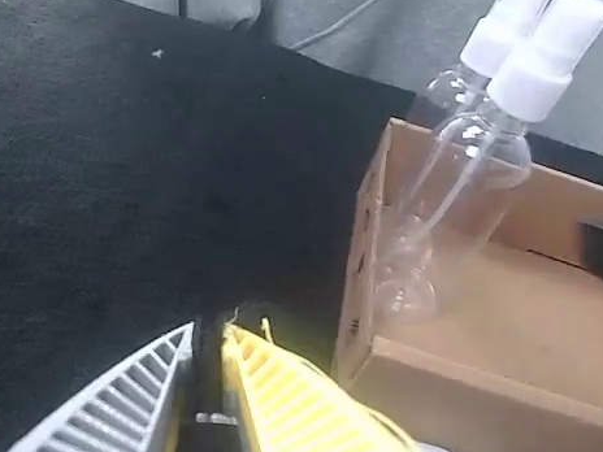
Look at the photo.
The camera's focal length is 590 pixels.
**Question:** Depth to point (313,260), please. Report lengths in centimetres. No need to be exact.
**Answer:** 30 cm

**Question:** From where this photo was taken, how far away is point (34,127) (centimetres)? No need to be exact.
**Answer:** 31 cm

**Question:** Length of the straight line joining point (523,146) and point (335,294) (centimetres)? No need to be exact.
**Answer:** 11 cm

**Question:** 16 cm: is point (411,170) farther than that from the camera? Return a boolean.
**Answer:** true

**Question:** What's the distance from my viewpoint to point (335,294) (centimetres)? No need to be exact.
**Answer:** 29 cm

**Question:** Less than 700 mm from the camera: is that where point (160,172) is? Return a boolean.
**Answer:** true

